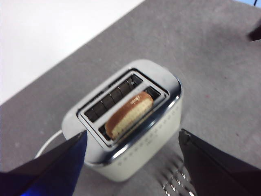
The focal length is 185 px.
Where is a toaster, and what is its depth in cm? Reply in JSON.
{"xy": [134, 163], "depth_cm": 41.2}
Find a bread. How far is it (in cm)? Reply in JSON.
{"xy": [129, 114], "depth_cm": 32.0}
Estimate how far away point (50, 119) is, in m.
0.621
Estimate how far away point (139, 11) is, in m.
0.859
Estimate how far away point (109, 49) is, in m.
0.749
